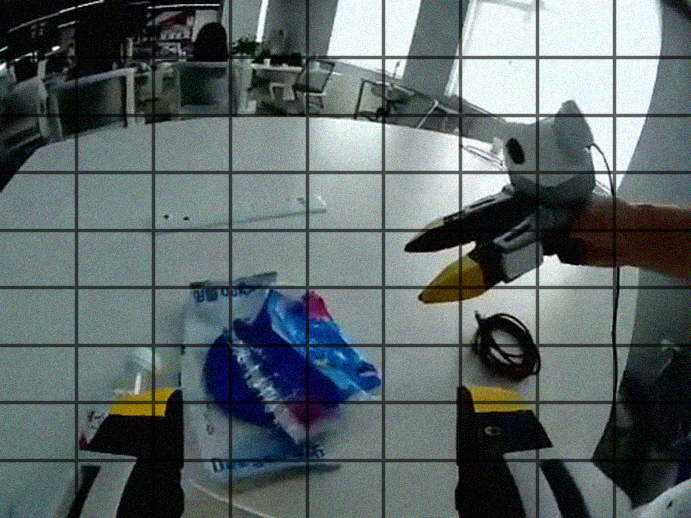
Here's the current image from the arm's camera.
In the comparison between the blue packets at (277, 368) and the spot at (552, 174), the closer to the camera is the spot at (552, 174).
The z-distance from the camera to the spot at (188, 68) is 121.1 centimetres.
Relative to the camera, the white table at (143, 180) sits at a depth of 45.7 centimetres.
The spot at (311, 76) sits 264.8 centimetres from the camera.
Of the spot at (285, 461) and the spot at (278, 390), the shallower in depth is the spot at (285, 461).
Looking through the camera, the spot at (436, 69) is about 238.1 centimetres away.
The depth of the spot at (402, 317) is 35.4 centimetres.
